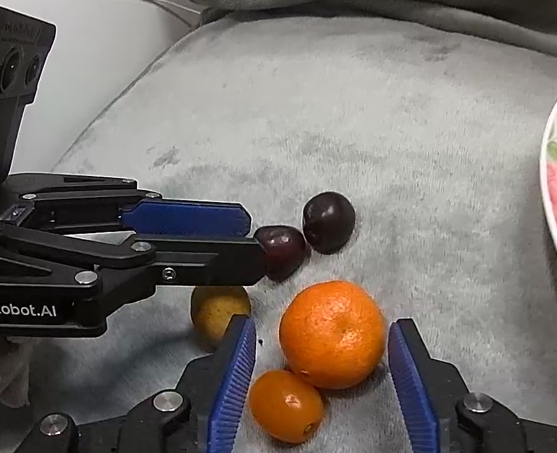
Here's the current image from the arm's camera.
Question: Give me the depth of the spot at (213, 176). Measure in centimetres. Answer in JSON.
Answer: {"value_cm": 23.6}

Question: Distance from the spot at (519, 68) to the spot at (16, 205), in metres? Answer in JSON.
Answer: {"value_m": 0.269}

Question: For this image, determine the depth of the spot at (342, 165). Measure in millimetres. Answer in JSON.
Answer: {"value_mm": 196}

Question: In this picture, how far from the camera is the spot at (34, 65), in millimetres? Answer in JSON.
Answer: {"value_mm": 138}

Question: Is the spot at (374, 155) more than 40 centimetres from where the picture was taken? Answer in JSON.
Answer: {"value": false}

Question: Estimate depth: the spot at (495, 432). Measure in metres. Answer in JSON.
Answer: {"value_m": 0.063}

